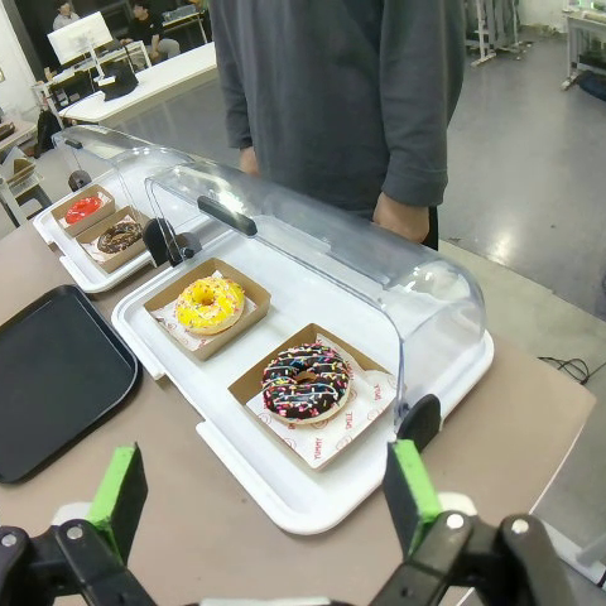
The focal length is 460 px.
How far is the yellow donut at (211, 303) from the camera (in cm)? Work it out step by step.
Physical size ≈ 9.1 cm
Edge pixels: (177, 306), (244, 306)
Apparent size = 244 - 177 = 67 px
Distance from the camera = focal length * physical size / apparent size = 460 * 9.1 / 67 = 62.5 cm
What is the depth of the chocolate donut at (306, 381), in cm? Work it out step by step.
Physical size ≈ 8.8 cm
Edge pixels: (263, 383), (349, 383)
Apparent size = 349 - 263 = 86 px
Distance from the camera = focal length * physical size / apparent size = 460 * 8.8 / 86 = 47.1 cm
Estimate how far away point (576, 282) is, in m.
1.447
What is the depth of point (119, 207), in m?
0.934
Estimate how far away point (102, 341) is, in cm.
65.0
